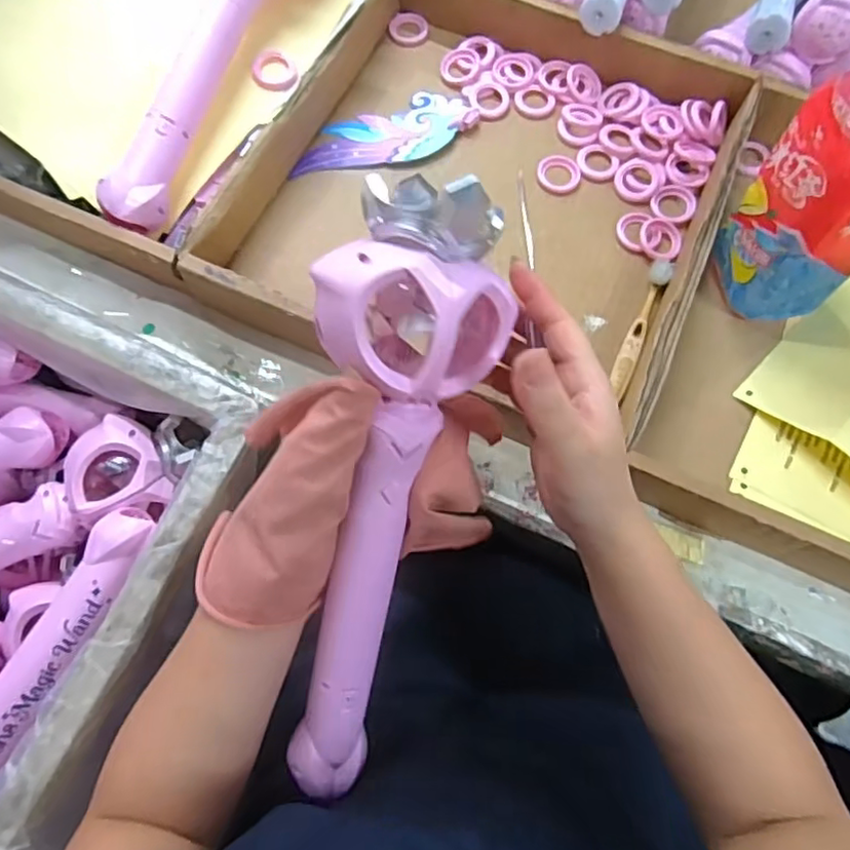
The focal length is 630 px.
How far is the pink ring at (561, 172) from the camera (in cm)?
55.1
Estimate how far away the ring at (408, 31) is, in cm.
60.4
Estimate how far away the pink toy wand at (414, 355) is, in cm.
34.4
